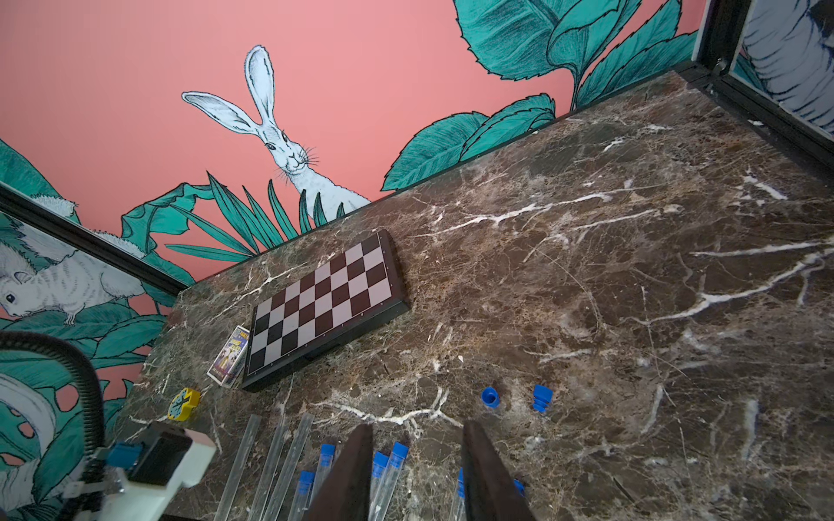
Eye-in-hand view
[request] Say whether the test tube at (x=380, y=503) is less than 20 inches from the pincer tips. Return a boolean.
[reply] True
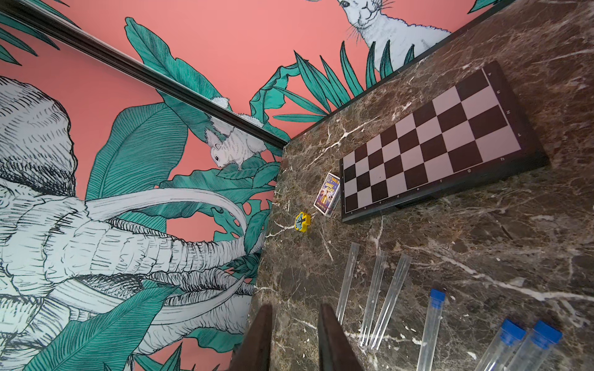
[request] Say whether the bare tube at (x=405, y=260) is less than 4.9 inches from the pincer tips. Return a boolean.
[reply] False
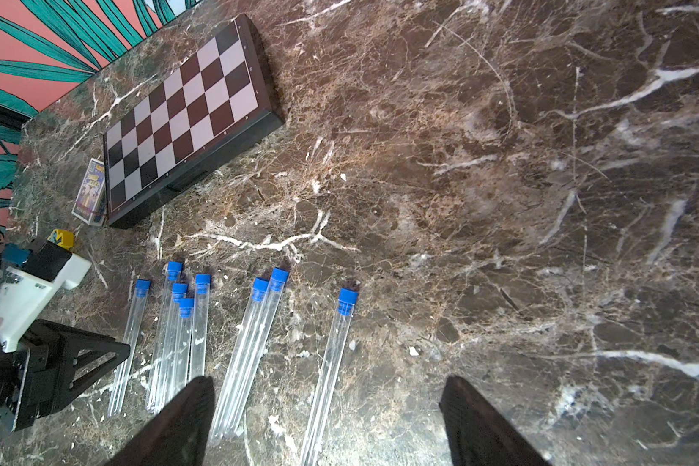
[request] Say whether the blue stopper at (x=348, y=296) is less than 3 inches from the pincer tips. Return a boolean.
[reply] False
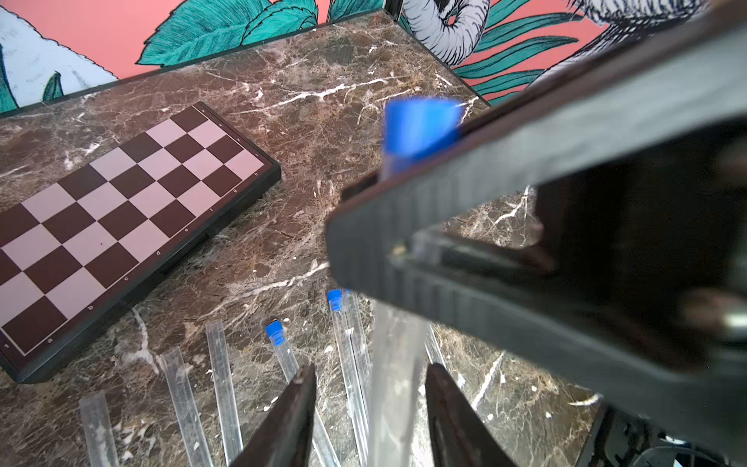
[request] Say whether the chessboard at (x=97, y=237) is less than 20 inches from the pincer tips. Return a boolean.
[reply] True
